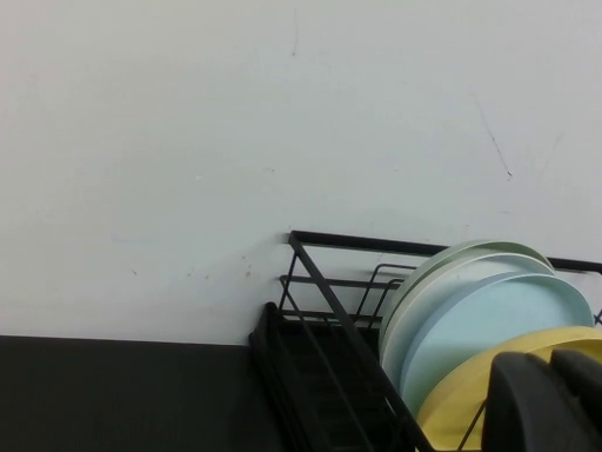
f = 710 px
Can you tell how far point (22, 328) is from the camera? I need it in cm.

66.4

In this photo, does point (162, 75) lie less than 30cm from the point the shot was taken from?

No

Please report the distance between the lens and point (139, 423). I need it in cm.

59.5

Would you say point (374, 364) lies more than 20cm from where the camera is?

Yes

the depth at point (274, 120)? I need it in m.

0.640

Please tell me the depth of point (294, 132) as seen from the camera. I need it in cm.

65.2

